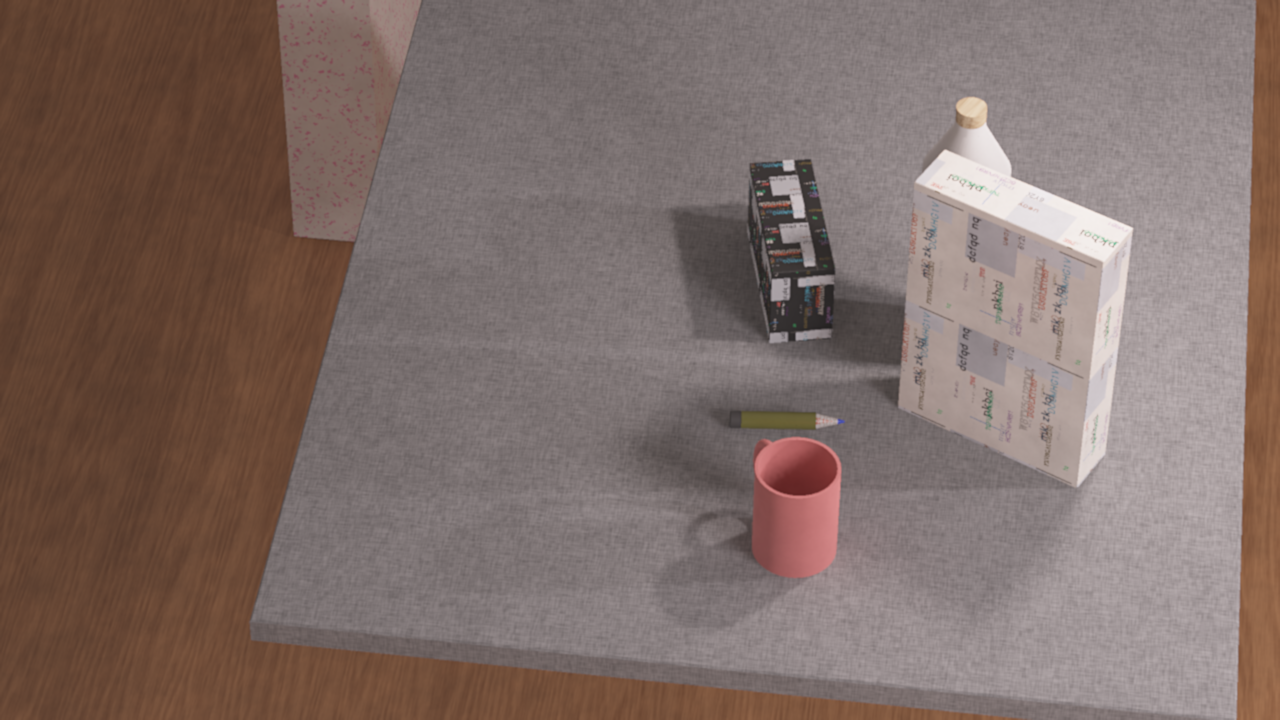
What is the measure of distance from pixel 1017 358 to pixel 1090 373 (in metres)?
0.082

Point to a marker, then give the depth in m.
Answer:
(780,420), 3.948 m

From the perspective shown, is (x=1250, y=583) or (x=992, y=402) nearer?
(x=992, y=402)

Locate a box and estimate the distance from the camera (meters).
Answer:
(791,251), 4.008 meters

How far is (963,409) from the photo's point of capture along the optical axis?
392.8cm

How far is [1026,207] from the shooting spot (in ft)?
12.297

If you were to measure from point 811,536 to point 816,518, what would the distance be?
0.077 ft

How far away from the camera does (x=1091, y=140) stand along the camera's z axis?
4291mm

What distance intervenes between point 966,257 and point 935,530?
27.5 cm

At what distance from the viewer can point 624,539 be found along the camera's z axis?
3.847m

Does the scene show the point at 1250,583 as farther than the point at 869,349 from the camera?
Yes

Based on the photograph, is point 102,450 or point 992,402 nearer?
point 992,402

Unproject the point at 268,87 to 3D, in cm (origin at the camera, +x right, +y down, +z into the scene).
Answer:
(-52.1, -38.2, 550.3)

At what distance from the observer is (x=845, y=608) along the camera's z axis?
378.2 centimetres

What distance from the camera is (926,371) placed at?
3926 millimetres

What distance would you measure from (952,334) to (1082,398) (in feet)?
0.483

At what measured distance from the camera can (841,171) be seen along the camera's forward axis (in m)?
4.251

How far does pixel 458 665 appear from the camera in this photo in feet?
15.463

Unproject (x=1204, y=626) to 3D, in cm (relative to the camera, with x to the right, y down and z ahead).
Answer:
(54.2, 25.6, 376.7)
